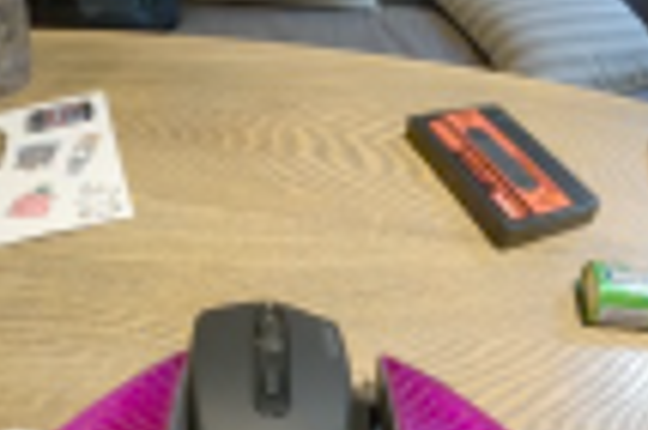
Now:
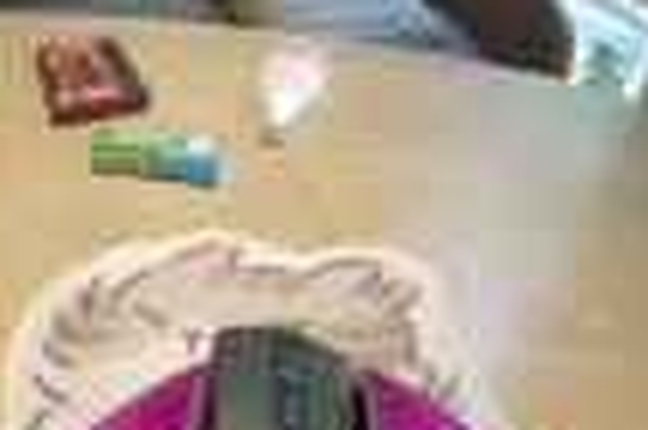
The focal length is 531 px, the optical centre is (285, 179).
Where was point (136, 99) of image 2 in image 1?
[586, 211]
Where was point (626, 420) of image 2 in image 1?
out of view
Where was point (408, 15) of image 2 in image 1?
[646, 53]
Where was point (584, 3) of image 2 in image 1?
out of view
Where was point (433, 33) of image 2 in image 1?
out of view
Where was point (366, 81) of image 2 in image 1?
out of view
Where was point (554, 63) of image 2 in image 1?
out of view
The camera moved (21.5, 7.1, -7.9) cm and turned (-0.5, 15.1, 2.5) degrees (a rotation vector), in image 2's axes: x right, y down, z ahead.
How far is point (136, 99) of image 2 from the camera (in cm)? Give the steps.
Same point in image 1: (586, 211)
Lens distortion: too large to triangulate
Depth by eye ≈ 39.4 cm
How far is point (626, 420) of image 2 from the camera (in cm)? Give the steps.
Same point in image 1: out of view, so can't triangulate
Depth by eye ≈ 22.7 cm
